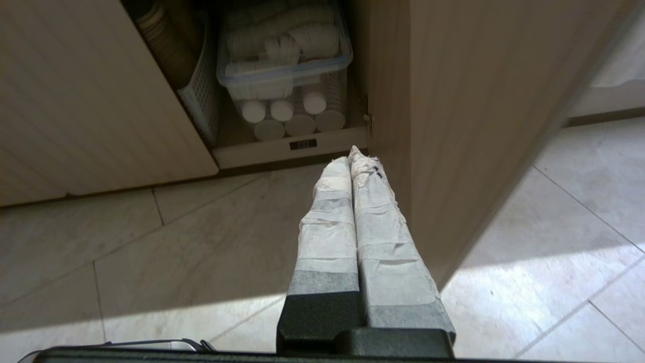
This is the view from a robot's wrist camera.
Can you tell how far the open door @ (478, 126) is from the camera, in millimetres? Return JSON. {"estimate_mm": 324}
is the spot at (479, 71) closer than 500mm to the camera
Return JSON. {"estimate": true}
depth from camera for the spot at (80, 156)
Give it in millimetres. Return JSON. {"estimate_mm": 773}
